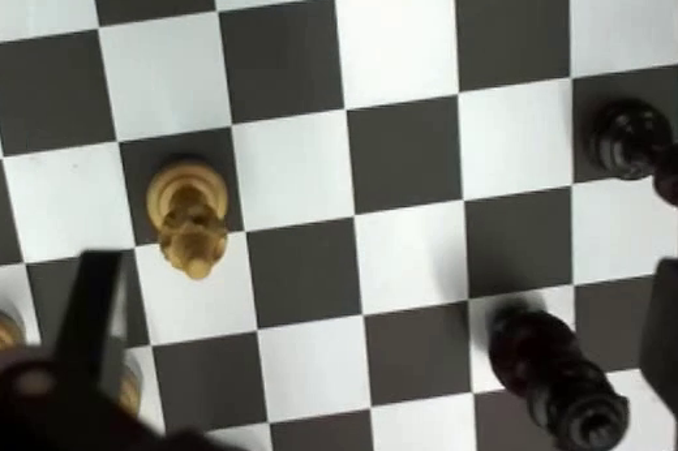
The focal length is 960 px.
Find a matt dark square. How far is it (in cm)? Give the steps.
Position in the image: (48, 87)
Edges: (39, 38), (57, 148)
Span in the image = sqrt((57 - 39)^2 + (148 - 38)^2) = 111 px
Physical span ≈ 3.8 cm
Depth = focal length * physical span / span in the image = 960 * 3.8 / 111 = 32.9 cm
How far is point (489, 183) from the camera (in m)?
0.344
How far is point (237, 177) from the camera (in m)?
0.338
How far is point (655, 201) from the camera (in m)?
0.350
